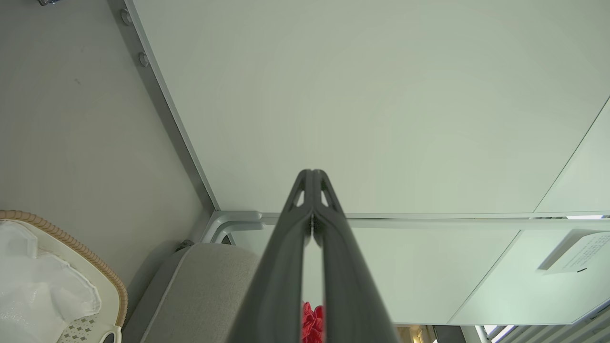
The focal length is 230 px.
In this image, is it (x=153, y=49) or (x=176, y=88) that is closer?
(x=153, y=49)

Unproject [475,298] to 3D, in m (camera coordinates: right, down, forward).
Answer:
(0.840, 0.657, 1.099)

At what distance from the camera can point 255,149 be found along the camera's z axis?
687 millimetres

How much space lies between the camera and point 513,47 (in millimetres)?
476

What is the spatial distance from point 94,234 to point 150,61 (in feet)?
1.321

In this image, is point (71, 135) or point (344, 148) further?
point (344, 148)

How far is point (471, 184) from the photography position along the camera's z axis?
716 mm

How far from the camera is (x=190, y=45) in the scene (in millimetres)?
513

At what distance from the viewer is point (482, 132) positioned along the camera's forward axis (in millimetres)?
608

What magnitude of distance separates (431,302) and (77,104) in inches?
60.01

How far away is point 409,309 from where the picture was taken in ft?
3.940

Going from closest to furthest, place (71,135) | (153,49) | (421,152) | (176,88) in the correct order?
1. (71,135)
2. (153,49)
3. (176,88)
4. (421,152)

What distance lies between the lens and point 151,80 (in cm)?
62.6

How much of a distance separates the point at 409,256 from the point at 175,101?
3.240 feet

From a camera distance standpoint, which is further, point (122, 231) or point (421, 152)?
point (421, 152)

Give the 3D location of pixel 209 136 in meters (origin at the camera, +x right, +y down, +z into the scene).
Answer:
(-0.269, -0.081, 0.667)

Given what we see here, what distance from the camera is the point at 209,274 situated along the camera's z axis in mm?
558

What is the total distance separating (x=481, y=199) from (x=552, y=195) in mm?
228

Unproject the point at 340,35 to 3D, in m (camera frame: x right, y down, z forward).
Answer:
(0.077, -0.268, 0.483)

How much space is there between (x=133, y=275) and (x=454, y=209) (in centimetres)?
96.5

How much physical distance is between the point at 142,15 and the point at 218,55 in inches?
6.79

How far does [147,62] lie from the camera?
1.938 feet

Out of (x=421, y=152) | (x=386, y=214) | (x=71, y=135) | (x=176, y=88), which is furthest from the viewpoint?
(x=386, y=214)
